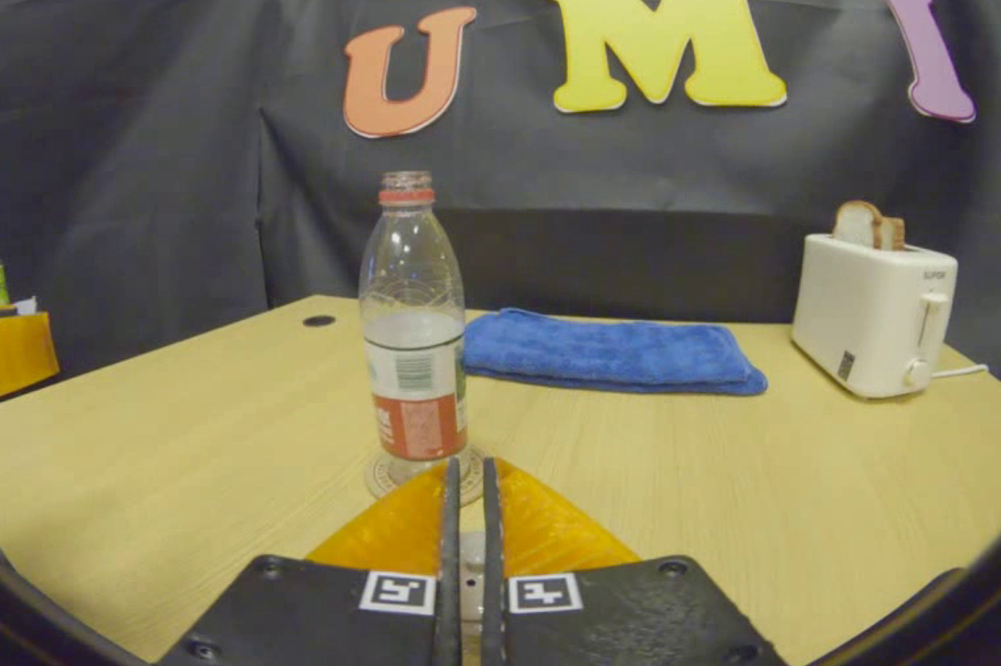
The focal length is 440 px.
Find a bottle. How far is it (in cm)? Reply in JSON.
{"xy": [412, 277], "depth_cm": 20.8}
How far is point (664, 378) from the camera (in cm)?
38.3
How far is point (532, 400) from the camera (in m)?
0.392
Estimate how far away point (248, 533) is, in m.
0.205
